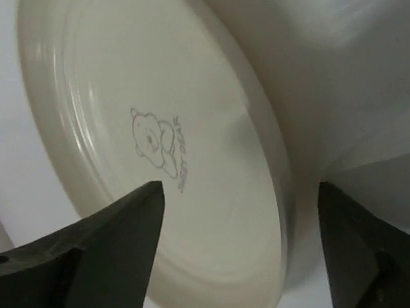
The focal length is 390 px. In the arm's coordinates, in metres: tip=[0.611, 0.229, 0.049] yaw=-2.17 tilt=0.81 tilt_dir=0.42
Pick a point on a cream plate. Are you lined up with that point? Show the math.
Cream plate: at (147, 134)
Where the gripper would land if lowered straight down: (271, 172)
Gap right in the picture ≈ -0.085 m
Gap up in the picture ≈ -0.010 m (as if seen from straight overhead; perspective puts the point's pixel above the landing spot)
Picture right, in the arm's axes = (cos(yaw), sin(yaw)) = (cos(-2.17), sin(-2.17)) = (-0.564, -0.826)
Picture up, in the arm's axes = (-sin(yaw), cos(yaw)) = (0.826, -0.564)
Move = gap right · picture right + gap up · picture up = -0.085 · (-0.564, -0.826) + (-0.010) · (0.826, -0.564) = (0.040, 0.076) m
New position = tip + move = (0.611, 0.229) + (0.040, 0.076) = (0.651, 0.305) m
Length of the move = √(0.040² + 0.076²) = 0.086 m
Lined up (within 0.02 m)? 0.086 ≥ 0.02, so no
